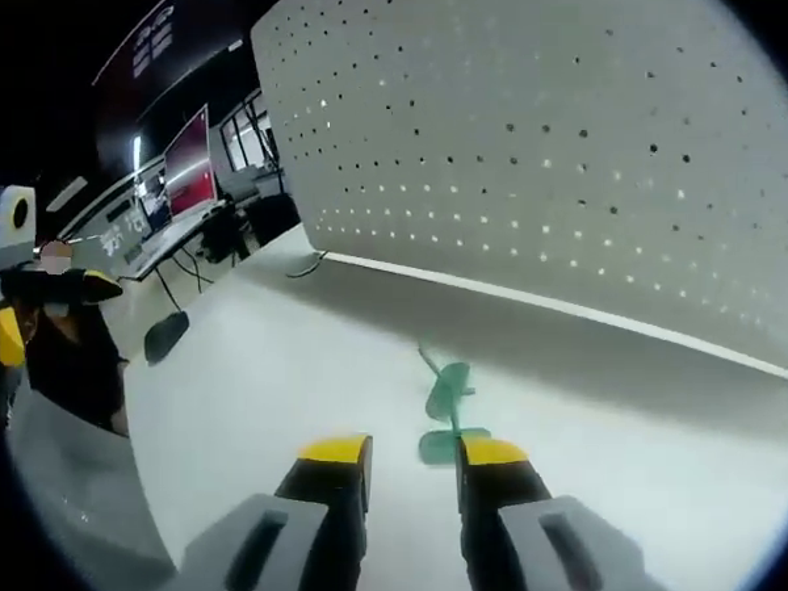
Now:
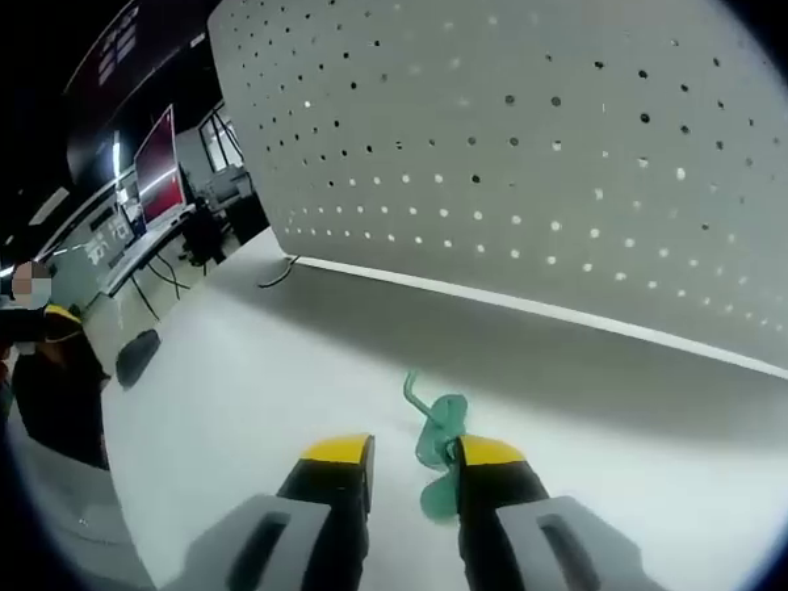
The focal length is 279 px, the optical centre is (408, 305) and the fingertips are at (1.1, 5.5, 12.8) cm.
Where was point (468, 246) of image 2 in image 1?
[477, 245]
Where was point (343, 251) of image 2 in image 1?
[369, 248]
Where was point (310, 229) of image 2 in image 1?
[340, 227]
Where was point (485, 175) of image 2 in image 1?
[492, 187]
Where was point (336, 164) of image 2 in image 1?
[366, 171]
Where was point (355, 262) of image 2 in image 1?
[379, 258]
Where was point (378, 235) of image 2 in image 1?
[401, 235]
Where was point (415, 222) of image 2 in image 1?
[433, 224]
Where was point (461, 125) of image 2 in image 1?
[474, 143]
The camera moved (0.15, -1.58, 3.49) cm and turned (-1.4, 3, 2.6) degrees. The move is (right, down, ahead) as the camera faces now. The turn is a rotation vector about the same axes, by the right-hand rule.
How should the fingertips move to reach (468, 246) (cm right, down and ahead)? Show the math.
Same point in image 1: (477, 245)
Lens distortion: small
Corrected for the turn = (477, 245) rotated by (1.4, -3, -2.6) degrees = (459, 236)
Shift in y = 236 − 246 = -10 px
Pixels from centre = 236 − 305 = -69 px
Depth = (focal length × move down − pixels from centre × move ahead) / shift = (279 × (-1.58) − (-69) × 3.49) / (-10) = (-440.82 − (-240.81)) / (-10) = -200.01 / (-10) = 20.0 cm
Right of the camera ≈ 4.4 cm
Down from the camera ≈ -4.4 cm
From the fingertips = (right, down, depth) − fingertips = (4.4, -4.4, 20.0) − (1.1, 5.5, 12.8) = (3.3, -9.9, 7.2) cm
Is that point where the fingertips would close? no
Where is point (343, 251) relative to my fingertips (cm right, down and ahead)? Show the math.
Same point in image 1: (369, 248)
Lens distortion: small
Corrected for the turn = (369, 248) rotated by (1.4, -3, -2.6) degrees = (351, 243)
Shift in x = 351 − 343 = 8 px, too small to triangulate
Estimated depth ≈ 27.3 cm
Right of the camera ≈ -6.6 cm
Down from the camera ≈ -5.5 cm
From the fingertips = (right, down, depth) − fingertips = (-6.6, -5.5, 27.3) − (1.1, 5.5, 12.8) = (-7.7, -11.0, 14.5) cm
Is that point where the fingertips would close? no
